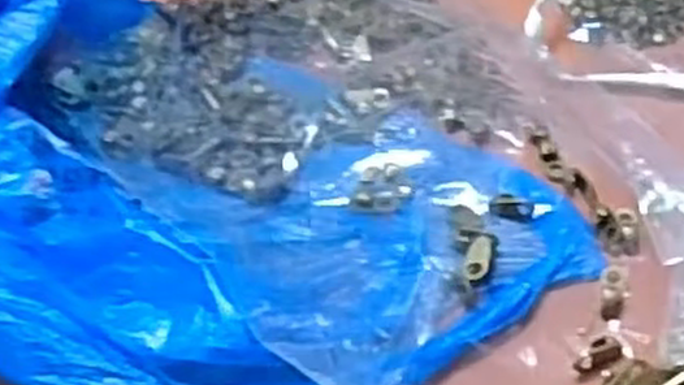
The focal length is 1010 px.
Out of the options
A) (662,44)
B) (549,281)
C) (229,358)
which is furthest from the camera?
(662,44)

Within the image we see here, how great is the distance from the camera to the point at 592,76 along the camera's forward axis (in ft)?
1.285

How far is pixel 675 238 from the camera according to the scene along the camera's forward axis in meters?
0.336

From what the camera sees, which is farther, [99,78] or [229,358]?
[99,78]

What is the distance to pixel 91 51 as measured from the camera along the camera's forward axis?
1.430 ft

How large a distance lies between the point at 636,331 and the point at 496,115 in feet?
0.356

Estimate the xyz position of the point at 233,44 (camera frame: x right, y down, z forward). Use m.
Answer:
(-0.043, -0.061, 0.431)

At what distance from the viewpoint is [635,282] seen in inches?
13.02

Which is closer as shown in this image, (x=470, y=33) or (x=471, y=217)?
(x=471, y=217)

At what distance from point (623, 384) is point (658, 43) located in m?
0.159

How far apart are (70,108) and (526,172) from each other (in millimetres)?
186

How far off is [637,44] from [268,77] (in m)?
0.152

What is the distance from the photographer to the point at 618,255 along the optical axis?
339 mm

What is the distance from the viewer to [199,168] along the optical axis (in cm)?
39.6

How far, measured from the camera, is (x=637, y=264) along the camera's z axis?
0.335 m

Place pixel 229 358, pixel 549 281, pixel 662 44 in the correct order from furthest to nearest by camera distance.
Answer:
pixel 662 44 → pixel 549 281 → pixel 229 358

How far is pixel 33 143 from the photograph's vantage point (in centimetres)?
35.4

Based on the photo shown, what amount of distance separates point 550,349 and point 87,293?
0.143 metres

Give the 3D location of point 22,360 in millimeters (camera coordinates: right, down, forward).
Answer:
(-90, 49, 315)

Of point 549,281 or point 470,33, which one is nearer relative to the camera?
point 549,281

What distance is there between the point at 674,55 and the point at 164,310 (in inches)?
8.68

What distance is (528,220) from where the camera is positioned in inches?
13.93

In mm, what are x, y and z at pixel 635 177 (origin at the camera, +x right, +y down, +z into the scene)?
(107, -5, 356)
